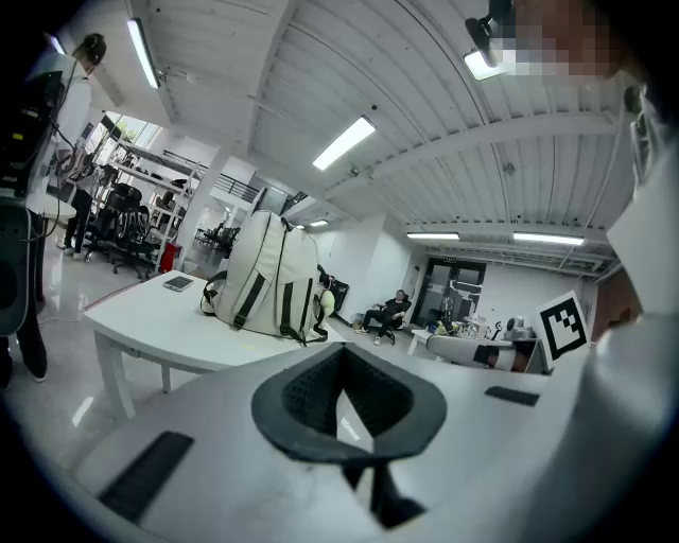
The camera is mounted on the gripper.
nearest to cam (point (428, 225)|the backpack seen at (270, 279)): The backpack seen at (270, 279)
camera-to-point (411, 175) distance: 2.24 m
foreground pick, point (292, 132) vs point (414, 211): Point (292, 132)
point (360, 298) vs point (279, 230) nearer: Point (279, 230)
